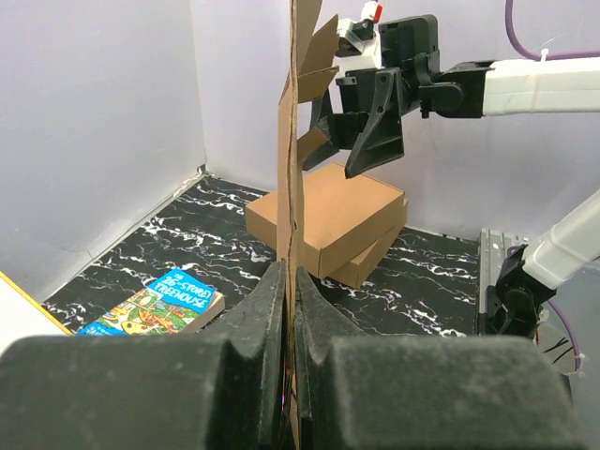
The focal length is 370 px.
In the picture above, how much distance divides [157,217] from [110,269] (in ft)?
0.60

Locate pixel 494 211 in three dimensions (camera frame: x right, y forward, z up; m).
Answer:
(0.444, 0.804, 0.035)

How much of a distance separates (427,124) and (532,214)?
0.30m

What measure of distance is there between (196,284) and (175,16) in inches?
23.73

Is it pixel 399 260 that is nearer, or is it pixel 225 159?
pixel 399 260

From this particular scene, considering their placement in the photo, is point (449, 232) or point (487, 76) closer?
point (487, 76)

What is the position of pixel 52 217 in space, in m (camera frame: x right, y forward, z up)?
(-0.434, 0.655, 0.017)

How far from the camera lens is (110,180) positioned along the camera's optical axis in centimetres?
76.0

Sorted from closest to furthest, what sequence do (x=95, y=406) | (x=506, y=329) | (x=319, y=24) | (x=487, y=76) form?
(x=95, y=406), (x=487, y=76), (x=506, y=329), (x=319, y=24)

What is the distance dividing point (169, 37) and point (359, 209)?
574 millimetres

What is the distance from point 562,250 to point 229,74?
0.77 m

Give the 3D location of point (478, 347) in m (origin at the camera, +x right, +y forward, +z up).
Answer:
(0.017, 0.033, -0.011)

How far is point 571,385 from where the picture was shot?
1.761ft

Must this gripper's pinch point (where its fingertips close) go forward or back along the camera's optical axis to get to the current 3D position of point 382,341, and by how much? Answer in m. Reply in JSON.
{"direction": "back", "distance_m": 0.116}

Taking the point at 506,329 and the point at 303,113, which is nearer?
the point at 506,329

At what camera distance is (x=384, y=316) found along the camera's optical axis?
633 millimetres

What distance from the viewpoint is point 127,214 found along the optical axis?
2.694ft

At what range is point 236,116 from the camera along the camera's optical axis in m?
0.94

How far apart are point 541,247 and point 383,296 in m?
0.27

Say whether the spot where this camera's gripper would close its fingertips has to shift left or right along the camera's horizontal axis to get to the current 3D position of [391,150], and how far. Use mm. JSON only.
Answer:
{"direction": "right", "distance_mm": 121}

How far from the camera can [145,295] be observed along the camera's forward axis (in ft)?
2.06

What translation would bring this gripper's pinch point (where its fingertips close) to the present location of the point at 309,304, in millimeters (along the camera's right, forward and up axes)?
(6, -50, -2)

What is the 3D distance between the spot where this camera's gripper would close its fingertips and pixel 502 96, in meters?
0.40

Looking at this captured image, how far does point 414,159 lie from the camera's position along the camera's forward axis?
0.81 metres

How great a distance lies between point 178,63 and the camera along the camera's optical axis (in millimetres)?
856

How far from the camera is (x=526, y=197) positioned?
76.1 cm

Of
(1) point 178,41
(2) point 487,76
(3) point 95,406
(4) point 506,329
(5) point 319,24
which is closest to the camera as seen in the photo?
(3) point 95,406
